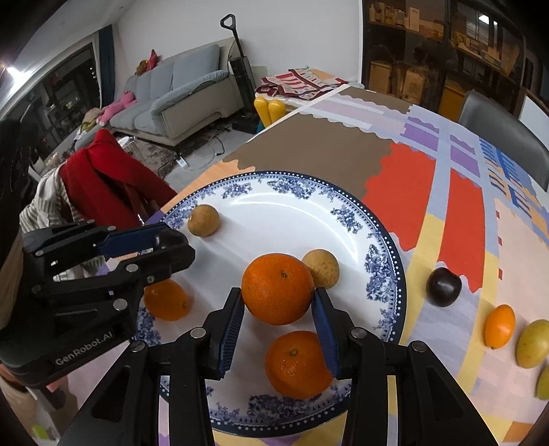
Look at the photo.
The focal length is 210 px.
Operator: If the image were rotated 180 degrees in its own plane, which side of the small dark fruit at (443, 288) would the large orange at (277, 282) be on, left or right?
Robot: right
Operator: If a bug swapped left and right in a detector, which object would it wrongly call the left one, the large orange at (277, 282) or the small dark fruit at (443, 288)?
Robot: the small dark fruit
